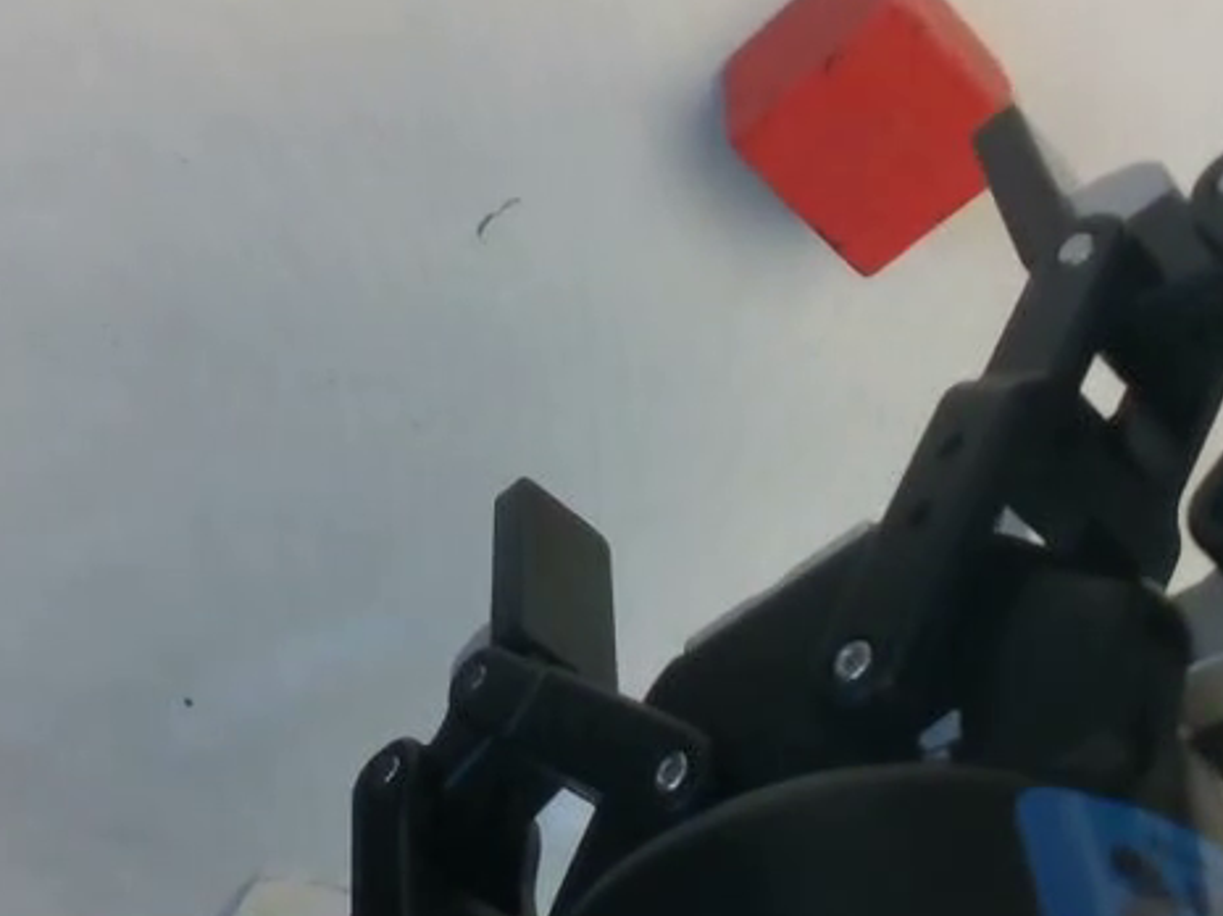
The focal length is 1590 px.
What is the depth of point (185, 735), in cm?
56.2
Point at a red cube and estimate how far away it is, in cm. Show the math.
Location: (856, 98)
Endpoints: (777, 192), (966, 24)
Size in the image = sqrt((966 - 777)^2 + (192 - 24)^2) = 253 px
Physical size: about 5.7 cm
Distance from the camera = focal length * physical size / size in the image = 1590 * 5.7 / 253 = 35.8 cm
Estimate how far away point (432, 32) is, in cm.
40.5
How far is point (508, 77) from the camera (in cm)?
41.0
